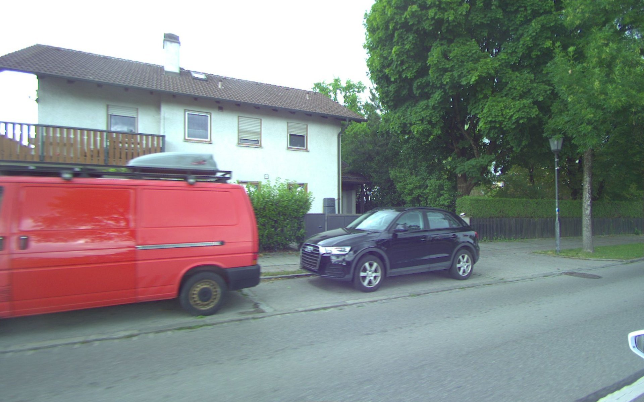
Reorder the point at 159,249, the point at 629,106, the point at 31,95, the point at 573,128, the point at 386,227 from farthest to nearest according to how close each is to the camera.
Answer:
the point at 31,95 > the point at 573,128 > the point at 629,106 > the point at 386,227 > the point at 159,249

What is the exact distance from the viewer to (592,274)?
7984mm

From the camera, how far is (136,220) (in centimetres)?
436

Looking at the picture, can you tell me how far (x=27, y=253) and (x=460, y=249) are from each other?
7.43 meters

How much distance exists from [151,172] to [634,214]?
30.0 meters

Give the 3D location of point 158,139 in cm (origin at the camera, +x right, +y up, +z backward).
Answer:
(-656, 244, -1306)

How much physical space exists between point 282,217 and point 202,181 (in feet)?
19.0

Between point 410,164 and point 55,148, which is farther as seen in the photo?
point 410,164

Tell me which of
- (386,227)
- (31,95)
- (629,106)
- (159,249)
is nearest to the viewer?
(159,249)

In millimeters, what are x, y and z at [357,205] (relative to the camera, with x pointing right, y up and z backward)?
(2647, -195, -26202)

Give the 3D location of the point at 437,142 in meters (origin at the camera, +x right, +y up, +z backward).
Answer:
(6.41, 3.33, -18.66)

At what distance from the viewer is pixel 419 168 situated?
18737 millimetres

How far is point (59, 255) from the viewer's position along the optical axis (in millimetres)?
3916

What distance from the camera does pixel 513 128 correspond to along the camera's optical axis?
41.2 ft

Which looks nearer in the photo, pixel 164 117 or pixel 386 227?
pixel 386 227

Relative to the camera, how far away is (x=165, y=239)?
175 inches

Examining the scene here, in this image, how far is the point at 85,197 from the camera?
414 centimetres

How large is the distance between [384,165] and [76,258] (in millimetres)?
17704

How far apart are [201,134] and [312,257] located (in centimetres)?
977

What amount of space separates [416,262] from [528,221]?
1349 centimetres

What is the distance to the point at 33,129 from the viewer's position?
1070 centimetres

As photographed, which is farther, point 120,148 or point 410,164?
point 410,164

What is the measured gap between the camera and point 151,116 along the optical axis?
44.6ft
